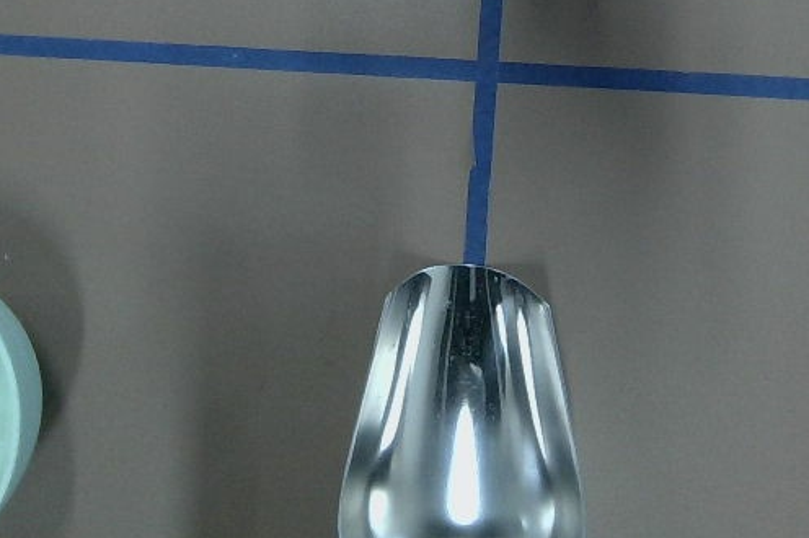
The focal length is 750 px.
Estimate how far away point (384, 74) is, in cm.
35.5
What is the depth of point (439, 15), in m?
0.35
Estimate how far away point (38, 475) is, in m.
0.35
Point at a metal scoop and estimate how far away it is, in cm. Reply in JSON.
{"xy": [460, 463], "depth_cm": 31.1}
